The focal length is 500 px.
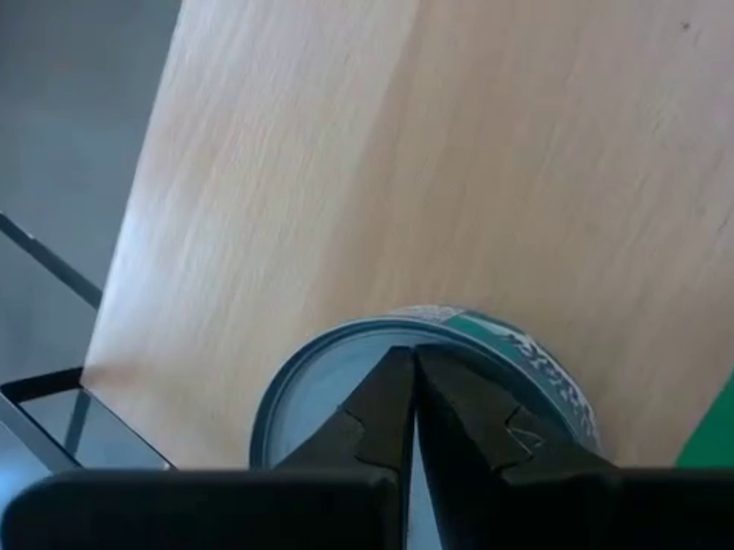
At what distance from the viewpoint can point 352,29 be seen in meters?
0.139

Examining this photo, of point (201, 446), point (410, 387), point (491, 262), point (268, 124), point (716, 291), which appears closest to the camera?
point (410, 387)

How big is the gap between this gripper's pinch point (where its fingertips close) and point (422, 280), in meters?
0.032

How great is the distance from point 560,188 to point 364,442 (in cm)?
8.3

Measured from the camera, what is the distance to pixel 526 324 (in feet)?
0.405

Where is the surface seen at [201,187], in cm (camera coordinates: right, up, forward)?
(-5.6, 3.0, 16.8)

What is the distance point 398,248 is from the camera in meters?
0.138

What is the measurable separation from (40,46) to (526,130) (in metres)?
2.099

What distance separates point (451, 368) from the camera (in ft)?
0.298

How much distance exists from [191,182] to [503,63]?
0.351 ft

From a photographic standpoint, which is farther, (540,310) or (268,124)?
(268,124)

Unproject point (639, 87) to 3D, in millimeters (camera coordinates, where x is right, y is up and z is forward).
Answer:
(61, 42, 109)

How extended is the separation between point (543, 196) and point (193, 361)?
0.422 feet

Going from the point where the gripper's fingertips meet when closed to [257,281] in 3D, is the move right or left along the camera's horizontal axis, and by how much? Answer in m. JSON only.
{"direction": "left", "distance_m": 0.046}

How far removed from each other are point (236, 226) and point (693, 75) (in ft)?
0.424

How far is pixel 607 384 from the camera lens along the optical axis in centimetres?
11.6

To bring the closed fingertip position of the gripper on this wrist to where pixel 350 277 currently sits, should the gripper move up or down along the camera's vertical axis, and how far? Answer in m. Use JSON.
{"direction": "up", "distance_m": 0.019}

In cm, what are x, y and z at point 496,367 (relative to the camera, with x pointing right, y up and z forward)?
(2.7, -1.9, 10.2)

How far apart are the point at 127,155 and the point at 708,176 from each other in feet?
5.624

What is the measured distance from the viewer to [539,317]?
4.81 inches

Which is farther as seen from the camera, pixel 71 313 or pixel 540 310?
pixel 71 313

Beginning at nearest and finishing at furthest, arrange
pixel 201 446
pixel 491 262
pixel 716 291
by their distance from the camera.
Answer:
pixel 716 291 < pixel 491 262 < pixel 201 446

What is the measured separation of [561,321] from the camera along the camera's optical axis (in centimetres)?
12.0

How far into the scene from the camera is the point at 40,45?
5.571 ft

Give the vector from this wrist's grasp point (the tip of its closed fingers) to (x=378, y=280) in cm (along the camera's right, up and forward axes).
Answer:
(-0.7, 1.9, 3.2)

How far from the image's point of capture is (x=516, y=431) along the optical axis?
2.62 inches

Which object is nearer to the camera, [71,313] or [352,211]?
[352,211]
